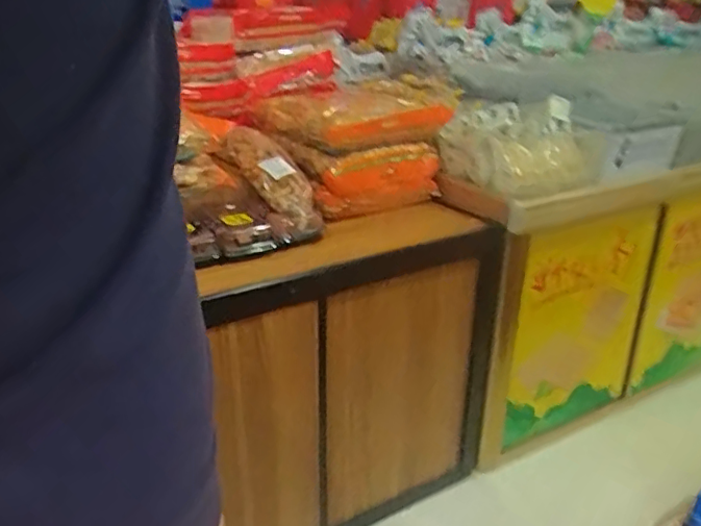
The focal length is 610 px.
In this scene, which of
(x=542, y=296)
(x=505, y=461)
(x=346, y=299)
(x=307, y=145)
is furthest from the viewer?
(x=505, y=461)

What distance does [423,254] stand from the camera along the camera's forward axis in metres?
1.344

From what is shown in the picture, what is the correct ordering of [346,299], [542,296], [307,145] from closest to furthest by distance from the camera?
[346,299] → [307,145] → [542,296]

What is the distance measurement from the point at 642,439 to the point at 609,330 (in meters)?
0.355

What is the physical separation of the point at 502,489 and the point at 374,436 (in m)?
0.407

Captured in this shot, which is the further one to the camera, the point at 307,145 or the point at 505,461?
the point at 505,461

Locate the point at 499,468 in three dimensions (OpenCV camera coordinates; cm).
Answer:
(37.3, 51.4, 153.7)

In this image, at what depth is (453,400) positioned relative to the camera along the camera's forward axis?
1446 mm

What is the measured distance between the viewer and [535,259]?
138.1 cm

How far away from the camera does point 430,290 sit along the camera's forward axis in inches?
49.17

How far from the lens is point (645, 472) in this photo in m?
1.538

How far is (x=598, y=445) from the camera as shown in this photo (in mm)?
1605

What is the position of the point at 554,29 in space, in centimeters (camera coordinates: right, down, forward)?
(72.5, -82.8, 216.7)

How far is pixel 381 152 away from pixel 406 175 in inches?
3.18

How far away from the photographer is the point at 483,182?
4.331ft

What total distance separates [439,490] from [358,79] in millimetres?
1131

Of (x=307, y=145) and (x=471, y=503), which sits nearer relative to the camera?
(x=307, y=145)

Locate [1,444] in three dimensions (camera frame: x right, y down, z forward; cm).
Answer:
(-7.2, 3.7, 12.6)

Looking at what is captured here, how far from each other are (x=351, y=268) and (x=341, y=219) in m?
0.181

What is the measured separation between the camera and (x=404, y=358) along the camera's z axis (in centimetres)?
134.9

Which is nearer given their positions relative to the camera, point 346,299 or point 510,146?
point 346,299

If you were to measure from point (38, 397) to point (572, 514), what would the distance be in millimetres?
1550

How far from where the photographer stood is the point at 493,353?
1.400 m
